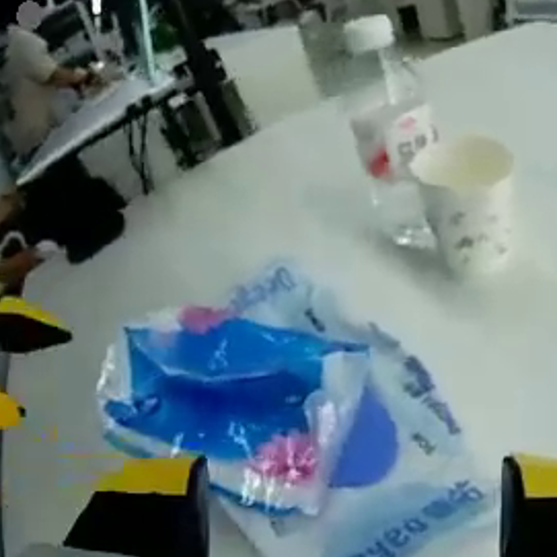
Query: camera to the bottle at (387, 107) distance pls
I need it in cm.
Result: 27.7 cm
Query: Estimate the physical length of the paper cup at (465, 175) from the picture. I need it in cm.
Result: 9.6 cm
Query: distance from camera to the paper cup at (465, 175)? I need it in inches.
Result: 10.8 in
